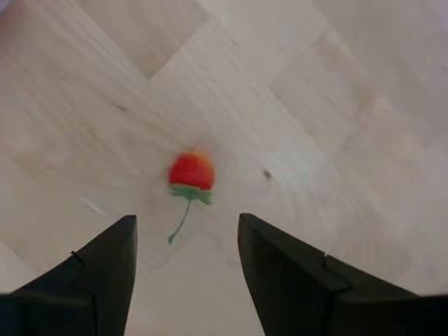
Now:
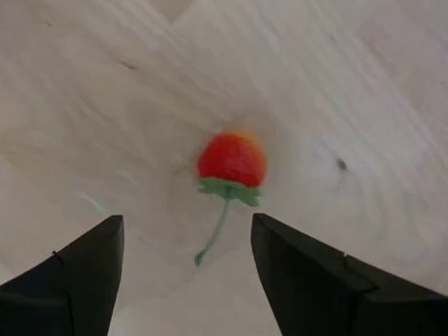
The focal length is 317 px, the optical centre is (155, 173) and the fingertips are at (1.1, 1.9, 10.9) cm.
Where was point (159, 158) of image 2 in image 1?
[140, 170]
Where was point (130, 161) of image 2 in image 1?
[120, 173]
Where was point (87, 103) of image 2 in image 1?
[89, 132]
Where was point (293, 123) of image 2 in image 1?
[233, 146]
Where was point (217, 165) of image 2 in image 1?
[182, 175]
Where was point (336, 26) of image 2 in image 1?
[257, 83]
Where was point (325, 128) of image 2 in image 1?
[254, 150]
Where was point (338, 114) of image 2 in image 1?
[262, 140]
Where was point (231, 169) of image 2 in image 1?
[192, 178]
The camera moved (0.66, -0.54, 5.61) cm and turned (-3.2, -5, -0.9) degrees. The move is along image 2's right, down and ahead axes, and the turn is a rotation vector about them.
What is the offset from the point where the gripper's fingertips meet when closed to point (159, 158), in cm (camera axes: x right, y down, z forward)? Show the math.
In image 1: (140, 170)
Lens distortion: small
Without the rotation = (140, 170) rotated by (3.2, 5, 0.9) degrees = (168, 152)
Parallax in x = 168 - 159 = 9 px, too small to triangulate
Depth: about 14.1 cm
Right of the camera = (x - centre x) * depth / focal length = (159 - 155) * 14.1 / 317 = 0.2 cm
Down from the camera = (y - centre y) * depth / focal length = (158 - 173) * 14.1 / 317 = -0.7 cm
From the fingertips = (right, down, depth) - fingertips = (0.2, -0.7, 14.1) - (1.1, 1.9, 10.9) = (-0.9, -2.6, 3.2) cm
Between the fingers? no
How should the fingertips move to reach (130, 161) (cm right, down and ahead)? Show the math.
In image 1: (120, 173)
Lens distortion: small
Without the rotation = (120, 173) rotated by (3.2, 5, 0.9) degrees = (148, 155)
Parallax in x = 148 - 130 = 18 px
Pixels from centre = 148 - 155 = -7 px
Depth = (focal length * move right - pixels from centre * move ahead) / parallax = (317 * 0.66 - (-7) * 5.61) / 18 = (209.22 - (-39.27)) / 18 = 248.49 / 18 = 13.8 cm
Right of the camera = (x - centre x) * depth / focal length = (130 - 155) * 13.8 / 317 = -1.1 cm
Down from the camera = (y - centre y) * depth / focal length = (161 - 173) * 13.8 / 317 = -0.5 cm
From the fingertips = (right, down, depth) - fingertips = (-1.1, -0.5, 13.8) - (1.1, 1.9, 10.9) = (-2.2, -2.4, 2.9) cm
Between the fingers? no
